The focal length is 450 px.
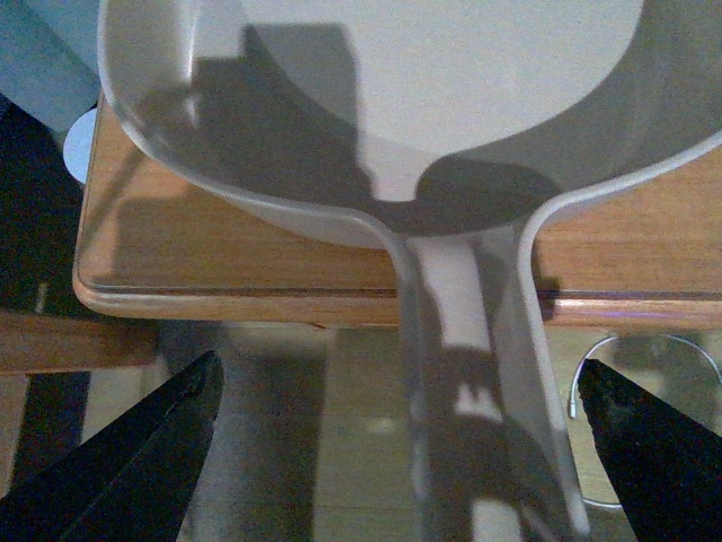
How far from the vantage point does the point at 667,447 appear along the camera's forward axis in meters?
0.077

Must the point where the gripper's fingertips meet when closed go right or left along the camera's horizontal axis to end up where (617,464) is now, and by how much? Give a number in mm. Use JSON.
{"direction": "right", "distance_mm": 43}

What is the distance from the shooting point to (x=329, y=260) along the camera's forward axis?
0.176 m

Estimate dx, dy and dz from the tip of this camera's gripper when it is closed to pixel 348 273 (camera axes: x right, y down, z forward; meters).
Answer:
(-0.014, -0.023, 0.072)

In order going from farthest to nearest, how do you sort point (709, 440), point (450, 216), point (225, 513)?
point (225, 513) → point (450, 216) → point (709, 440)

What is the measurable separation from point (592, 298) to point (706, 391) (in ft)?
2.150

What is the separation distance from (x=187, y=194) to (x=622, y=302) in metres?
0.176

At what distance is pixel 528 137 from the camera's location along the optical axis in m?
0.179

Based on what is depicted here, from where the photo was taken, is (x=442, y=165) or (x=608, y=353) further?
(x=608, y=353)

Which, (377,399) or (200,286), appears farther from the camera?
(377,399)

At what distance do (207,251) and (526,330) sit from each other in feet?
0.430

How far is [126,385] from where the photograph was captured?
2.257 ft

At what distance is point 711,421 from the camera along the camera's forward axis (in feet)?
2.101

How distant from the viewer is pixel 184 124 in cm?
18.2

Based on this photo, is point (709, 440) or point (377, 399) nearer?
point (709, 440)

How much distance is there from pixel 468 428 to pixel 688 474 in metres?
0.038

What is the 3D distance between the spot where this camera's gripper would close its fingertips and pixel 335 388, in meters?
0.593

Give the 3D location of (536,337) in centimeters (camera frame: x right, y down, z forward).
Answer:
(3.6, 1.2, 9.1)

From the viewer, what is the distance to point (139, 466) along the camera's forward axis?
70 mm

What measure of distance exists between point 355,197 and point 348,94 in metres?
0.046

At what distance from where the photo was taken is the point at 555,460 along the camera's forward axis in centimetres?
8.2

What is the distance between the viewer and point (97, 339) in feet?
1.807

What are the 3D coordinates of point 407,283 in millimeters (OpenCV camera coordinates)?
(11, 2, 104)

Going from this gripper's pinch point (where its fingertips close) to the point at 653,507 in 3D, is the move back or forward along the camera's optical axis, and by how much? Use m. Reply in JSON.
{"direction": "back", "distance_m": 0.022}

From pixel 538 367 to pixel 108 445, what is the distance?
3.08 inches

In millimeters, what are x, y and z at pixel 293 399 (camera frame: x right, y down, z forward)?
(-100, 183, 675)

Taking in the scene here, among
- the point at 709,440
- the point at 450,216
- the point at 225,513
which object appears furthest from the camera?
the point at 225,513
